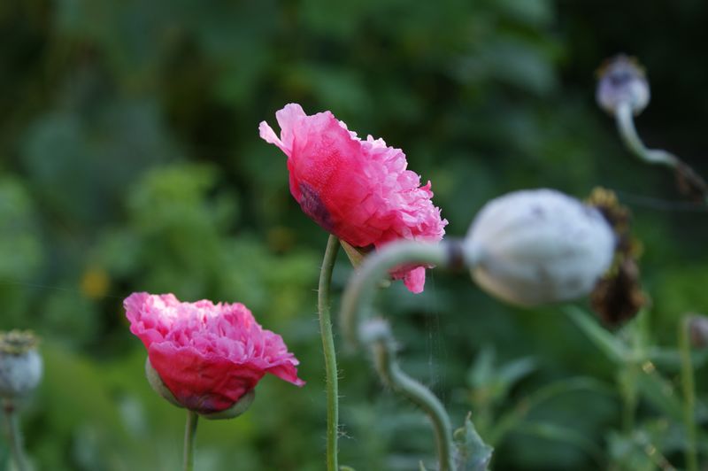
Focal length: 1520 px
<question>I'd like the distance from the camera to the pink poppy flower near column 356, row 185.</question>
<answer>Around 543 millimeters</answer>
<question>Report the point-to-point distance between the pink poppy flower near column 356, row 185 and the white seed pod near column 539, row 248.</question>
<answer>Around 134 millimeters</answer>
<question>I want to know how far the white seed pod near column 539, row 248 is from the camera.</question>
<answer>Around 421 millimeters</answer>
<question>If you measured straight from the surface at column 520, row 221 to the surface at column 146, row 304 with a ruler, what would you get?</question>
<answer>Around 171 millimeters</answer>
